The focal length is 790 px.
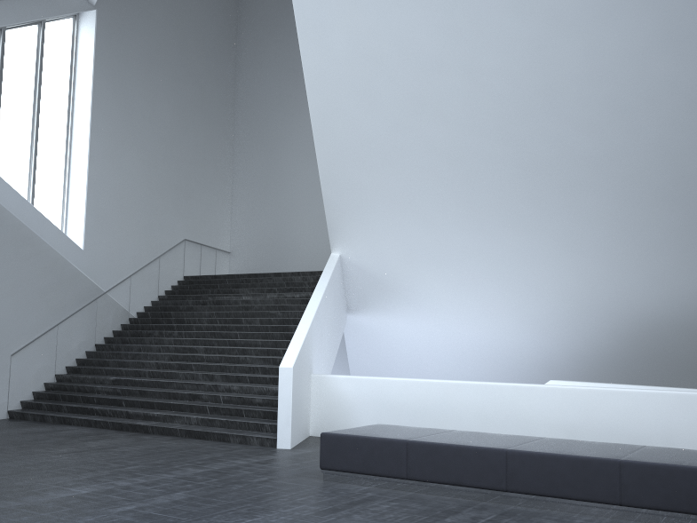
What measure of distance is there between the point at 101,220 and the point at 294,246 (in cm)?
758

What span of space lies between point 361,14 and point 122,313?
10.8m

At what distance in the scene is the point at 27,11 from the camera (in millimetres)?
16329

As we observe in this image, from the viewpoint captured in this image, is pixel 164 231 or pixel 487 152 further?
pixel 164 231

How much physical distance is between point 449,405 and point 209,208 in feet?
46.8

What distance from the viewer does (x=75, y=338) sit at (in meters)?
17.9

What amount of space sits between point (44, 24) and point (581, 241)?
12674 millimetres

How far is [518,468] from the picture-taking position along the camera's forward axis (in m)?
8.22

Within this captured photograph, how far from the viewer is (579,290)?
14832mm

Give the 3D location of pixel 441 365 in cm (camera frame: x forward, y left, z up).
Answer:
(1940, -228, -255)

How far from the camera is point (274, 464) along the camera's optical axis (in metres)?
10.5

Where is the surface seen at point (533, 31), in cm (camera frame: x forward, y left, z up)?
(1134, -264, 329)

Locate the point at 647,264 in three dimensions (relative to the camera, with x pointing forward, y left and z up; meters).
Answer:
(13.46, -5.05, -0.04)

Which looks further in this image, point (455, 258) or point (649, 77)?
point (455, 258)

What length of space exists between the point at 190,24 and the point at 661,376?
16.6 meters

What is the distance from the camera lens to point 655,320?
14.4 meters

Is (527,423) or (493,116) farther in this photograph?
(493,116)

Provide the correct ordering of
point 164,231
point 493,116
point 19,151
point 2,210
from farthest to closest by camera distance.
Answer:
point 164,231, point 19,151, point 2,210, point 493,116

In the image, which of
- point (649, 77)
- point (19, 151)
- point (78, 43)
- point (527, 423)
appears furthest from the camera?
point (78, 43)

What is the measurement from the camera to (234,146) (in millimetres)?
26951

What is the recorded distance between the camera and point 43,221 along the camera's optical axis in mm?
16793

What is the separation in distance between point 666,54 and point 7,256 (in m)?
12.5

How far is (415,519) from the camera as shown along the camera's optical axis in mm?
7417
